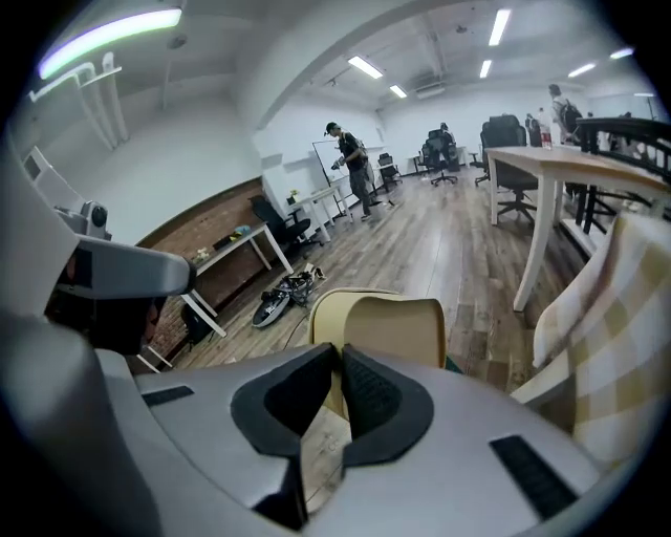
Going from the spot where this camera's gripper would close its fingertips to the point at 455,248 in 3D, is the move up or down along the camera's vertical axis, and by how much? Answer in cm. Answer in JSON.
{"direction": "up", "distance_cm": 21.7}

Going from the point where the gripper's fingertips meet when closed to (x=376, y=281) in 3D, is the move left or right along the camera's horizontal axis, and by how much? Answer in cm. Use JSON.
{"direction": "right", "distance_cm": 35.9}

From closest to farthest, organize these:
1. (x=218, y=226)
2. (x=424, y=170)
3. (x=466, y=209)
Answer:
(x=466, y=209)
(x=218, y=226)
(x=424, y=170)

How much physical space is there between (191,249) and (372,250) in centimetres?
247.4

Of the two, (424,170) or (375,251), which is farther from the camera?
(424,170)

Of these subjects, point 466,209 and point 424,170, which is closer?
point 466,209

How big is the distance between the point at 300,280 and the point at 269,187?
185.8cm

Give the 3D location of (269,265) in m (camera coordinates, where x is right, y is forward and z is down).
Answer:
(-1.131, 2.632, -0.007)

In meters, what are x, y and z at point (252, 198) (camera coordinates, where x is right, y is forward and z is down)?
(-1.316, 2.235, -1.072)

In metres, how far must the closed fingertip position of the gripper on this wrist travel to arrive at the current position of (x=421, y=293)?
1.08

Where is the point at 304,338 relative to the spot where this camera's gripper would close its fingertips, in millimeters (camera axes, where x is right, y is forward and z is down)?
(-219, 994, 479)

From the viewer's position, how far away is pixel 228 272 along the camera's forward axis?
2153mm

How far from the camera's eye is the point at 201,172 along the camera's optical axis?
1667mm

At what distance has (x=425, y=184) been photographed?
385.5 cm

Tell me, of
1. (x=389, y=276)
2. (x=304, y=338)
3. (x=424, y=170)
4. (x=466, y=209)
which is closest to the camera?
(x=304, y=338)

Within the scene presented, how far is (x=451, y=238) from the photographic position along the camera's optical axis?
1.35 metres

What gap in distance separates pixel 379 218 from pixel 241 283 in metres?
2.52

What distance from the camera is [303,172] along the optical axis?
116.34 inches

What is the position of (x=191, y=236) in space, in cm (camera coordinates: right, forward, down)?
(-203.8, 177.0, -42.2)

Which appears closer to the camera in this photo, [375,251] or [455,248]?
[455,248]

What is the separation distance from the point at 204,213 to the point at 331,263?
2.01 meters

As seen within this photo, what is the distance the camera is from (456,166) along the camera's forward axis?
12.661 ft

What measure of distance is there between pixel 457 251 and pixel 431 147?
10.883 feet

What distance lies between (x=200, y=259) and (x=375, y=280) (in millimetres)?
2054

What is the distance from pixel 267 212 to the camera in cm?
233.5

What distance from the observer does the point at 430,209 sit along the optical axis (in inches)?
85.97

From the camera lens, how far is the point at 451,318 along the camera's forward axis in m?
0.76
